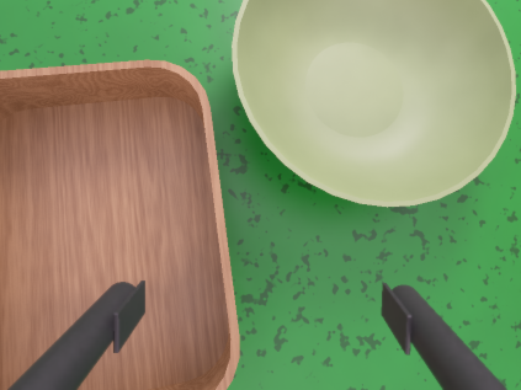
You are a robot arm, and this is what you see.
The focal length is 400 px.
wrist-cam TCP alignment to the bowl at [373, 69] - 8.2cm to the right; 9.2cm up.
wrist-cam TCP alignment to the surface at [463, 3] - 14.0cm to the right; 13.6cm up.
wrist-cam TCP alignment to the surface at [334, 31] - 5.2cm to the right; 12.1cm up.
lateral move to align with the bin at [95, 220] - 10.8cm to the left.
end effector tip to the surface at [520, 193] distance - 26.7cm.
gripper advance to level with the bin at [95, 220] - 14.3cm.
